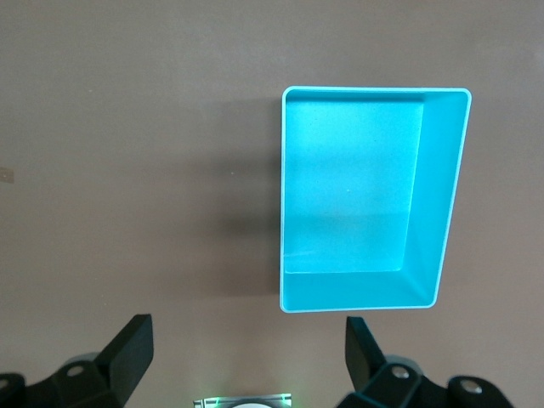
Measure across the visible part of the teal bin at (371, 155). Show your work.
Physical span ≈ 25.2 cm
Edge pixels: (282, 198), (453, 201)
Apparent span = sqrt((453 - 282)^2 + (201 - 198)^2) = 171 px
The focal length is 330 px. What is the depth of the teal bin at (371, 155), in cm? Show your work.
Depth = focal length * physical span / apparent span = 330 * 25.2 / 171 = 48.6 cm
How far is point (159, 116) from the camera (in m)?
0.494
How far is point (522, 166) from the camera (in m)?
0.552
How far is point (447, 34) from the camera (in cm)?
48.3
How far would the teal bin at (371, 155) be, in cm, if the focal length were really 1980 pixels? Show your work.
Depth = focal length * physical span / apparent span = 1980 * 25.2 / 171 = 291.8 cm
